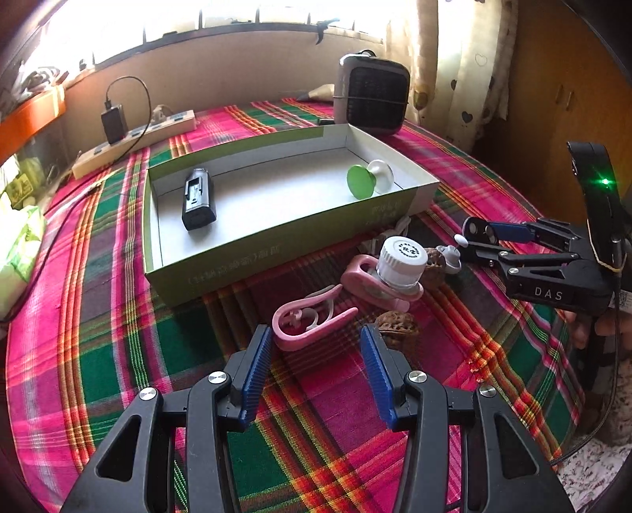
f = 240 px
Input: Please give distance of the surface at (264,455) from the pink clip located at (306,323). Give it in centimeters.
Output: That's roughly 7.5 centimeters.
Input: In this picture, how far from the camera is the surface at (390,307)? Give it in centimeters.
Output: About 14.5 centimeters from the camera.
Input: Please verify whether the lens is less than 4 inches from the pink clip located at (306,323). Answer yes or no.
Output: No.
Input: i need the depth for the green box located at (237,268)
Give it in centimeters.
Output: Looks like 14.0 centimeters.
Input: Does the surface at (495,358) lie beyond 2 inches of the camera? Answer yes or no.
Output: Yes.
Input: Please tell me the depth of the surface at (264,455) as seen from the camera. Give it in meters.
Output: Its depth is about 0.091 meters.
